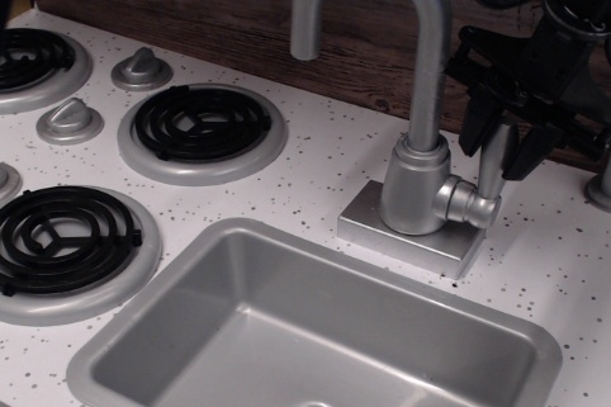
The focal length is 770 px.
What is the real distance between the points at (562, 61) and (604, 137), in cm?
5.2
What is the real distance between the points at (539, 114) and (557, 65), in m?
0.037
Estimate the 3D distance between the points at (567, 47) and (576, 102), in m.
0.034
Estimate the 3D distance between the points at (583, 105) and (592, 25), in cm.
5.0
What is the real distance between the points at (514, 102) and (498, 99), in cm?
0.9
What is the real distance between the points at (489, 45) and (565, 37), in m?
0.049
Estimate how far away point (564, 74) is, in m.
0.398
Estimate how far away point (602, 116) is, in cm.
40.9
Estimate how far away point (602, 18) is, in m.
0.370
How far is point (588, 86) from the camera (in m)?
0.420
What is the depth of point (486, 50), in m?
0.420
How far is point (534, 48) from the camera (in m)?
0.398
